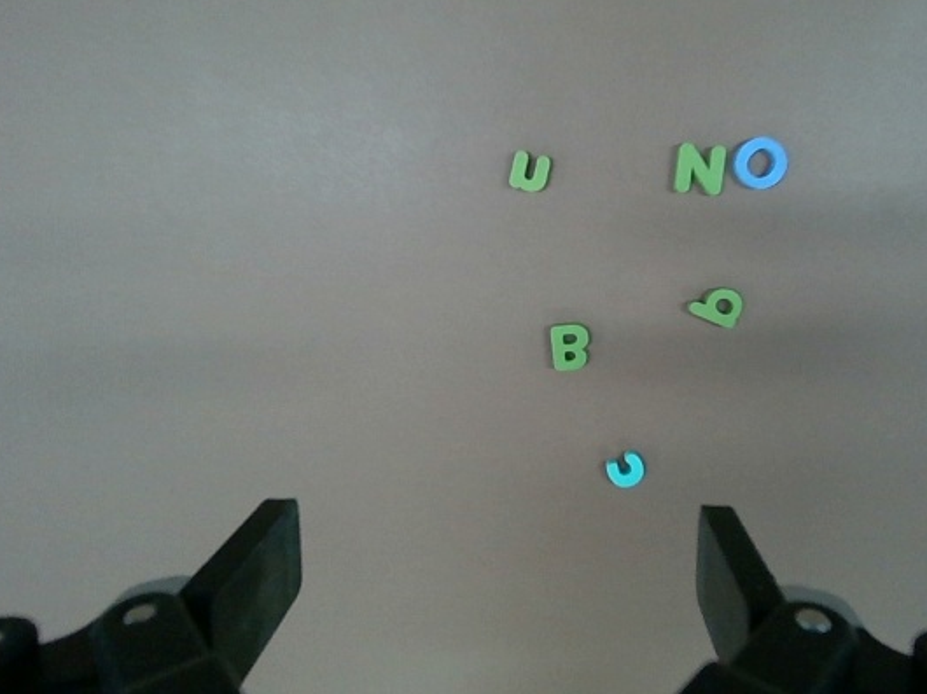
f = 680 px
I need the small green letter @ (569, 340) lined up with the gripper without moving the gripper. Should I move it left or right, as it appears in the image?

left

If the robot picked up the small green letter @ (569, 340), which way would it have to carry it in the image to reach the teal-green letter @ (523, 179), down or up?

up

